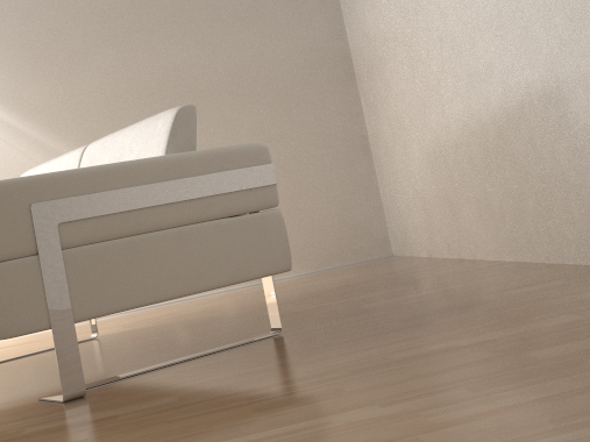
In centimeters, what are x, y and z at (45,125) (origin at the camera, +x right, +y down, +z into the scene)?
(-136, -53, 553)

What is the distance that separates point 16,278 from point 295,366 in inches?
28.9

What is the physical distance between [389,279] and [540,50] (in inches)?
52.5

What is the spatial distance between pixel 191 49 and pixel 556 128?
284 cm

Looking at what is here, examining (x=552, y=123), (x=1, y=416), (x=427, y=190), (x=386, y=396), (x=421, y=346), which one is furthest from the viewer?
(x=427, y=190)

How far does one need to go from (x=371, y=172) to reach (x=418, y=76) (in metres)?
1.24

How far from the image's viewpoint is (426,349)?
2291mm

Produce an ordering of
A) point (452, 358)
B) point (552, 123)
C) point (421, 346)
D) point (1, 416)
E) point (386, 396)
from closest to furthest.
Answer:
point (386, 396) < point (452, 358) < point (421, 346) < point (1, 416) < point (552, 123)

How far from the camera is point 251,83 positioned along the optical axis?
5712 millimetres

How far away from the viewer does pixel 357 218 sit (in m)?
5.79

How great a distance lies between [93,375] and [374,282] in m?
1.56

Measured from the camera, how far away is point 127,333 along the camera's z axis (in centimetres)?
427

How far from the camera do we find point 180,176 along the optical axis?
9.35 ft

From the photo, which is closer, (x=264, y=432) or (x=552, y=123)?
(x=264, y=432)

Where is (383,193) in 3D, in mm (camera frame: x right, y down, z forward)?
(497, -158, 5742)

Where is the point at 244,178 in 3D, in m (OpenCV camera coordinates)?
(-0.14, -0.12, 2.96)

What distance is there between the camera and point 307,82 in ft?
18.9

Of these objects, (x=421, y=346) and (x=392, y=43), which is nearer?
(x=421, y=346)

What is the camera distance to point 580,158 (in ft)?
10.4

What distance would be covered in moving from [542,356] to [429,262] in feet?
9.31

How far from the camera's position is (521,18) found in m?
3.37

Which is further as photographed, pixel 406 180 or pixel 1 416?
pixel 406 180

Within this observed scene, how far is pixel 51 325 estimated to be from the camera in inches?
103
